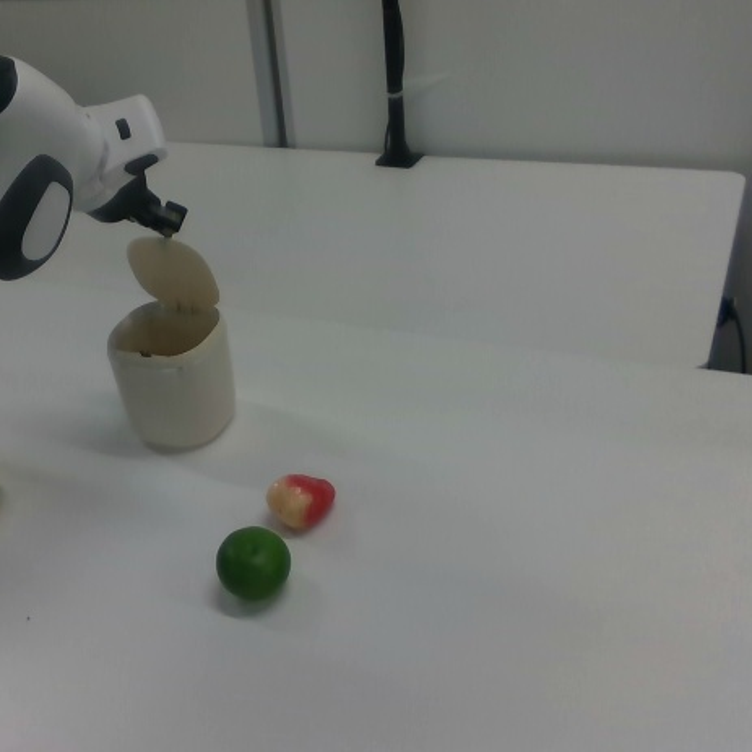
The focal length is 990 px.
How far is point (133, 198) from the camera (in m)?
0.984
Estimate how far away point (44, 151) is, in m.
0.834
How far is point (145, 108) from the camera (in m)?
0.926
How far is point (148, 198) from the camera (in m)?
1.005
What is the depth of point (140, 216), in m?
1.038
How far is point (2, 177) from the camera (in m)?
0.812
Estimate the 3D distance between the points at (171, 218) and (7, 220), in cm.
24.0
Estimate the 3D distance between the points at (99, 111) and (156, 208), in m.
0.128
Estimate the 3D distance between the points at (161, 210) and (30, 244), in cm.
21.4
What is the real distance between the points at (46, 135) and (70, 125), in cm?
3.1
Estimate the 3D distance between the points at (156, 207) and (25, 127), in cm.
23.1
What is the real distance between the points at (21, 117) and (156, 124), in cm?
15.7
